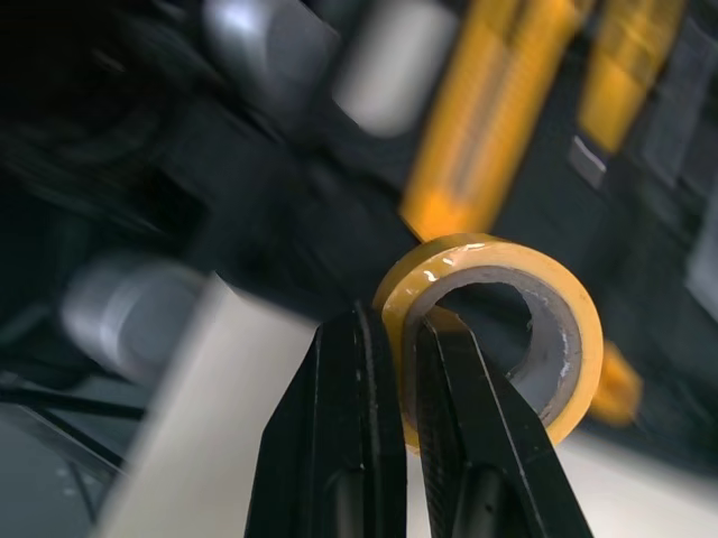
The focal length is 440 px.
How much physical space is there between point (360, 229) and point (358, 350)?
90 millimetres

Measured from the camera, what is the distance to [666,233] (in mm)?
149

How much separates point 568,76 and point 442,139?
53 mm

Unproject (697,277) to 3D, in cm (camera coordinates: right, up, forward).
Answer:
(11.1, -0.2, 14.4)

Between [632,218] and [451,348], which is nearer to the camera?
[451,348]

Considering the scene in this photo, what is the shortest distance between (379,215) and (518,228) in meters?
0.049

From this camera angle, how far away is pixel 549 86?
0.164m

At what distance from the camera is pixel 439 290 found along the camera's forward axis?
0.277 ft

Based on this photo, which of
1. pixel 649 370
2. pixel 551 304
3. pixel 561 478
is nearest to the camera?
pixel 561 478

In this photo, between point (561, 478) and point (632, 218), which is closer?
point (561, 478)

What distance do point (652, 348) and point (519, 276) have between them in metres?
0.087

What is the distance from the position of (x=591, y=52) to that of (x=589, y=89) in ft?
0.050

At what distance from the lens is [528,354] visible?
103 millimetres

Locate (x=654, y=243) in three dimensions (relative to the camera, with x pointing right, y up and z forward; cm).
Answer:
(10.0, 0.9, 14.9)

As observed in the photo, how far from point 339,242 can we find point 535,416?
0.107 meters

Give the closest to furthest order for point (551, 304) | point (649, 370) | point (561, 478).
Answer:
point (561, 478) → point (551, 304) → point (649, 370)

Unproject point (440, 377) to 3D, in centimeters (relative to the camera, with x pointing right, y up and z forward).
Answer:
(1.2, -1.7, 6.9)

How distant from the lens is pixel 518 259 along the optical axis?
3.30 inches

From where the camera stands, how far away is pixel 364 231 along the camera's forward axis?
0.525 ft

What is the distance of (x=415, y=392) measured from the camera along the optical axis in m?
0.090

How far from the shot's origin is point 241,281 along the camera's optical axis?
0.529 ft

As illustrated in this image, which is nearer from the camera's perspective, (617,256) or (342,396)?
(342,396)

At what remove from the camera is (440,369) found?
7.0cm
